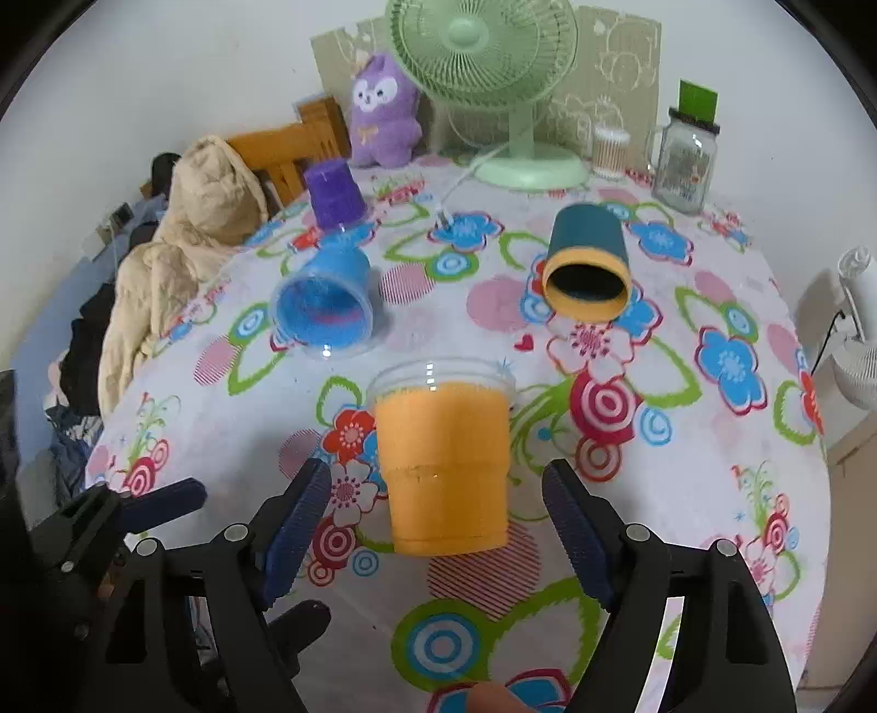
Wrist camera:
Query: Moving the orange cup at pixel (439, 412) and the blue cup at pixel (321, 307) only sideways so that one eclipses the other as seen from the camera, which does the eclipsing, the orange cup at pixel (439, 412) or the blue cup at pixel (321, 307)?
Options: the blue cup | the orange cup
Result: the orange cup
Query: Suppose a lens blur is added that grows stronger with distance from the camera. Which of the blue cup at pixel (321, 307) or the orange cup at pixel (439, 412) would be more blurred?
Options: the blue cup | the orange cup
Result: the blue cup
